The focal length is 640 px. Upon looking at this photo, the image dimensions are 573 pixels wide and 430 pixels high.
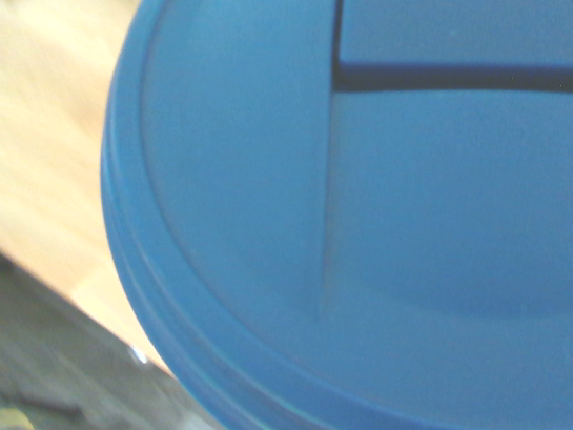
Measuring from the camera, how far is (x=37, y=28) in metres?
0.490

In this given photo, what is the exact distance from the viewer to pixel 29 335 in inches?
53.93

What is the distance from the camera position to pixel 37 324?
137.7 cm

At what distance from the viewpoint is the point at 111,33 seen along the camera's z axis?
1.592ft

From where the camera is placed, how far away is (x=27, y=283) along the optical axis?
4.609ft

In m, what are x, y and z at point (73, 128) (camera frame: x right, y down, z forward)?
(-0.154, -0.062, 0.460)

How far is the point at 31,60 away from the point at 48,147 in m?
0.076

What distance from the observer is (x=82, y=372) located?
4.412 ft

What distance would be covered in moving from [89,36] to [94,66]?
0.090 ft

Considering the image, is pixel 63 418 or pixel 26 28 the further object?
pixel 63 418

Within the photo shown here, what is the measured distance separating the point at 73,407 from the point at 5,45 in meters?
1.016

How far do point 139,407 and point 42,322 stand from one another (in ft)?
0.926

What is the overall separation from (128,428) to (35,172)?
3.241 feet

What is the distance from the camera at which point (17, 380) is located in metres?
1.343

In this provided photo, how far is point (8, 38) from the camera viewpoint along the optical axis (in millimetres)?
487

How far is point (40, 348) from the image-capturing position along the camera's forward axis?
4.468 feet

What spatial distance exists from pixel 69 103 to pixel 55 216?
8.7cm

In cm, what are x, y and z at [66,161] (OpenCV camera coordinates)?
(-15.5, -3.8, 45.2)

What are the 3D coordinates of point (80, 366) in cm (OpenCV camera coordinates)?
(-43.3, 31.9, 134.8)
